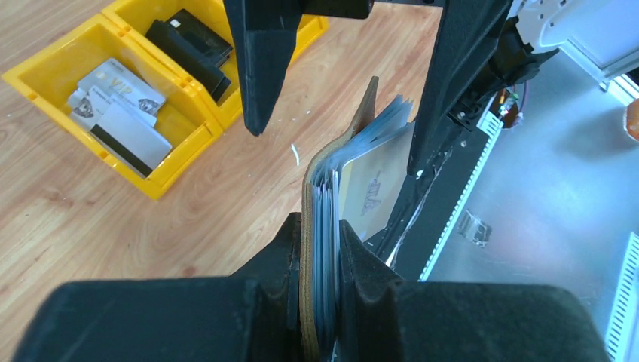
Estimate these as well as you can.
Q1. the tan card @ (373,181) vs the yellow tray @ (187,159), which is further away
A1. The yellow tray

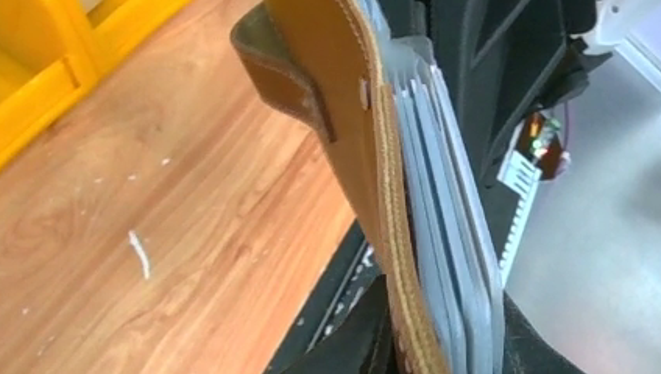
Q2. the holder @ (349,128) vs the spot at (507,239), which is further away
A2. The spot at (507,239)

